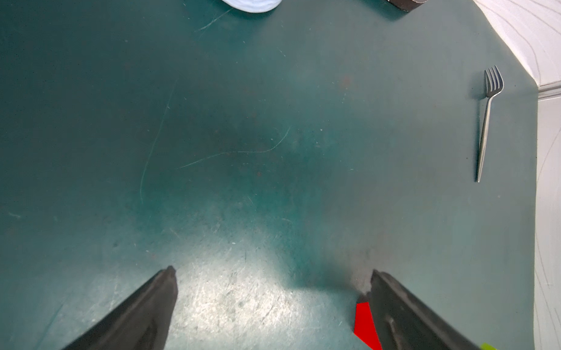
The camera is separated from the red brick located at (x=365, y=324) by 0.232 metres.
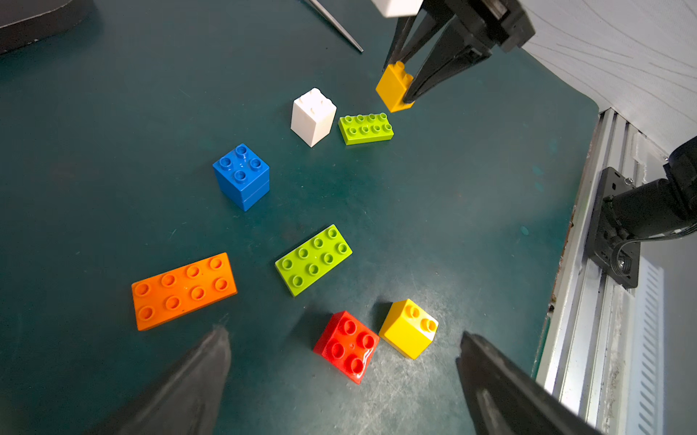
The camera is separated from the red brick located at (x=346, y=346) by 0.165 metres.
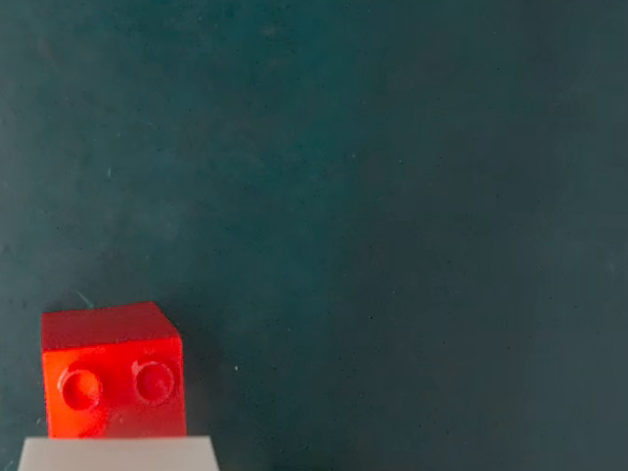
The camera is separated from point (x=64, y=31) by 0.162 metres.
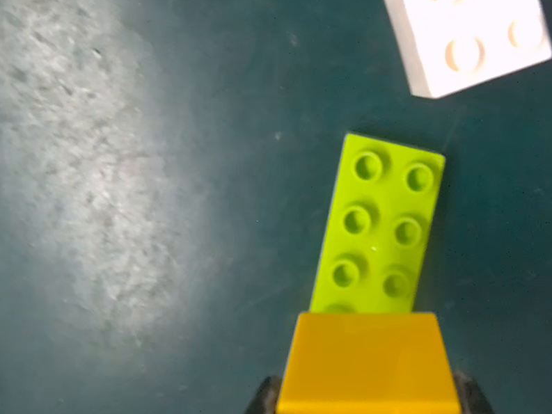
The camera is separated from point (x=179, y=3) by 0.152 metres.
